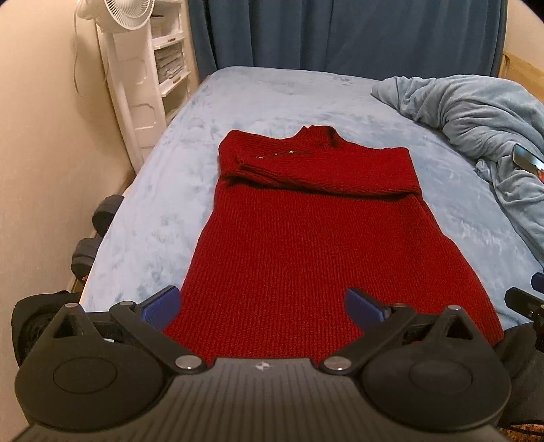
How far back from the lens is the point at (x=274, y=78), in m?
about 1.120 meters

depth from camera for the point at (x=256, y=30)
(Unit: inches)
about 43.0 inches

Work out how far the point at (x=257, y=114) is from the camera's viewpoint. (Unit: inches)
about 30.9 inches

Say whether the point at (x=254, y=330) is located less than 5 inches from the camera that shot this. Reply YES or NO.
NO

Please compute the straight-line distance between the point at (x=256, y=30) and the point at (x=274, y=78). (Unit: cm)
about 35.7 centimeters

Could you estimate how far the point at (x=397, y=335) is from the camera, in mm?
about 73 millimeters

